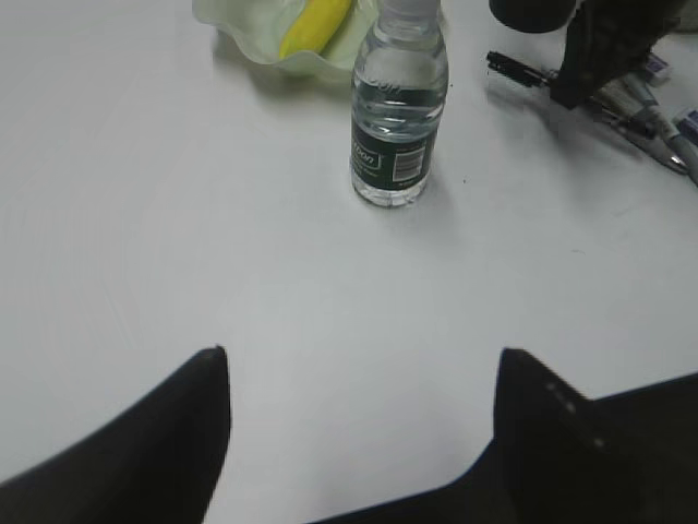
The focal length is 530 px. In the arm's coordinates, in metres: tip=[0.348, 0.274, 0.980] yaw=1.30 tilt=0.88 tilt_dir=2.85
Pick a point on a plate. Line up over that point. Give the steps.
Plate: at (245, 33)
Where the gripper would land: (345, 489)
Gap right in the picture ~ -0.092 m
Gap up in the picture ~ 0.367 m
Picture right, in the arm's axes = (cos(yaw), sin(yaw)) = (cos(1.30), sin(1.30)) = (0.267, 0.964)
Picture up, in the arm's axes = (-sin(yaw), cos(yaw)) = (-0.964, 0.267)
Move = gap right * picture right + gap up * picture up = -0.092 * (0.267, 0.964) + 0.367 * (-0.964, 0.267) = (-0.378, 0.009) m
Target = tip + move = (0.348, 0.274) + (-0.378, 0.009) = (-0.030, 0.283) m
Distance to move = sqrt((-0.378)**2 + 0.009**2) = 0.378 m
Lined up already (within 0.02 m)? 0.378 >= 0.02, so no
